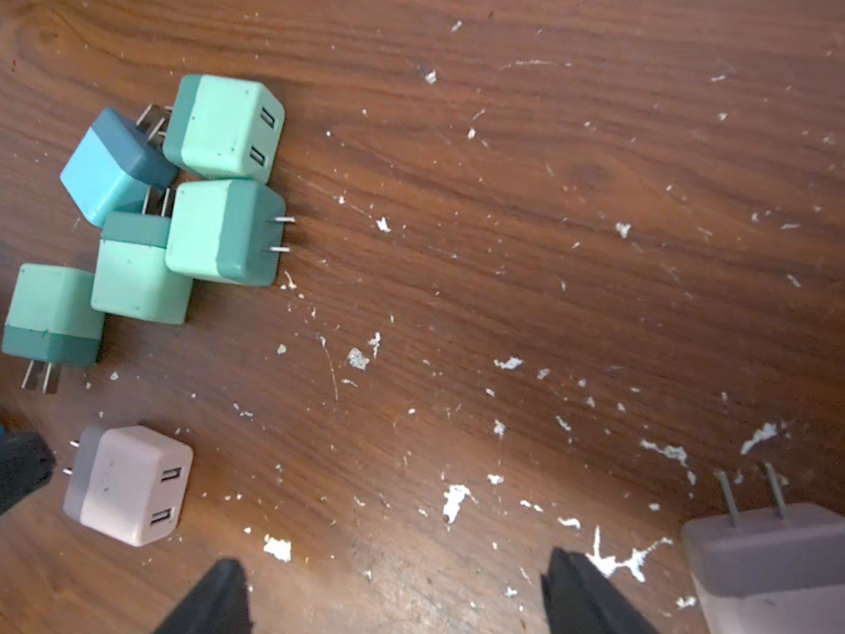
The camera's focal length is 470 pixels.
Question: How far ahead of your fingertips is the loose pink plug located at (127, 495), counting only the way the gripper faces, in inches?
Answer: 4

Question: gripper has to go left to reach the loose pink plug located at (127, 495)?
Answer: Yes.

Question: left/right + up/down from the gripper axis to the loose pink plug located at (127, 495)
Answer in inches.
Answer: left 5; down 3

